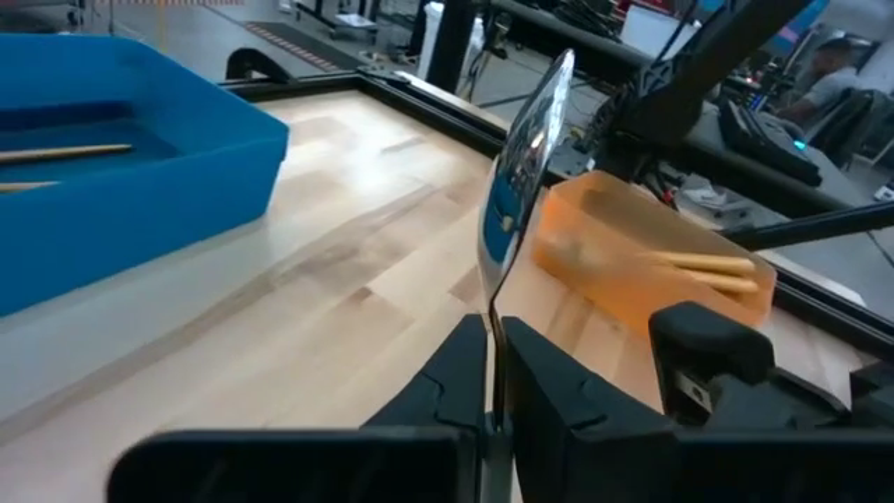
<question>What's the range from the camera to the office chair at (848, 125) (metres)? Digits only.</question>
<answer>2.704</answer>
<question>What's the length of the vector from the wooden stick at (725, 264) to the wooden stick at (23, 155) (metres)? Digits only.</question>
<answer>0.538</answer>
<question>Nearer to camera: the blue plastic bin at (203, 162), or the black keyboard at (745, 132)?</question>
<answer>blue plastic bin</answer>
